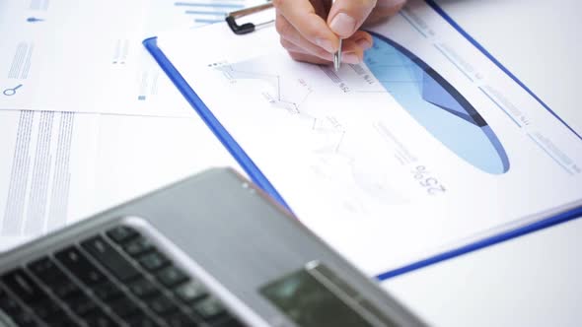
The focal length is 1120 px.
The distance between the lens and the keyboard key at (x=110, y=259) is 595 mm.
